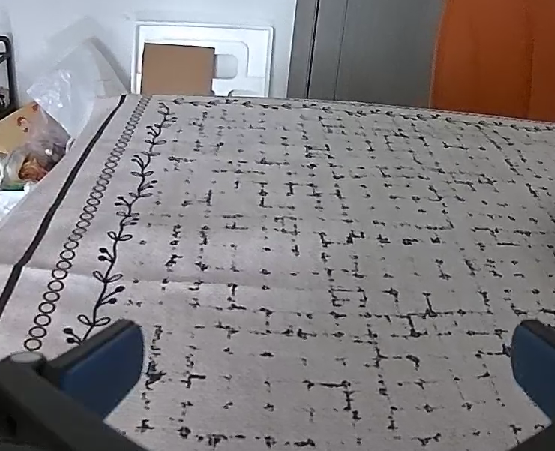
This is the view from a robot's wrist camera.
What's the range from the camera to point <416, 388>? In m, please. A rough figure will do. 0.31
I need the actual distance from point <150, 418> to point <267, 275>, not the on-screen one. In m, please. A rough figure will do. 0.15
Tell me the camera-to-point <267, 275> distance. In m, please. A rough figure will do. 0.39
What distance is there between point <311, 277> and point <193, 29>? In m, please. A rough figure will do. 1.58
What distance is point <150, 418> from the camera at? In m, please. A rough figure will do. 0.27
